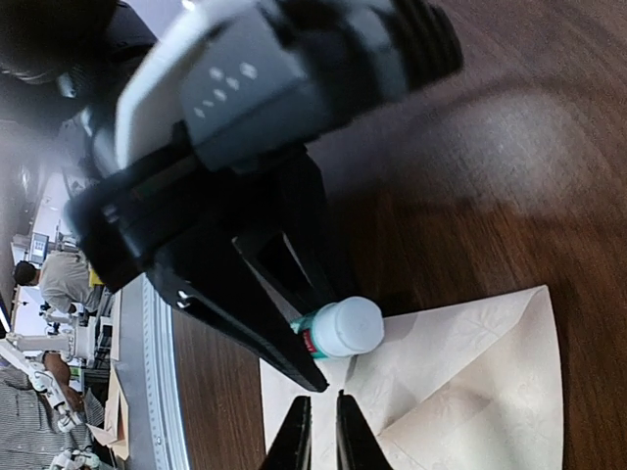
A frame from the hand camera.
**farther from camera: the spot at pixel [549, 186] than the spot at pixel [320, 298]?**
nope

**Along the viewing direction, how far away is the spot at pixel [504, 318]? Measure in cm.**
9.5

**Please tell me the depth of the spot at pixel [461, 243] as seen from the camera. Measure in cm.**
11.4

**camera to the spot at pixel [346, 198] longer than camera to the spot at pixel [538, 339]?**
yep

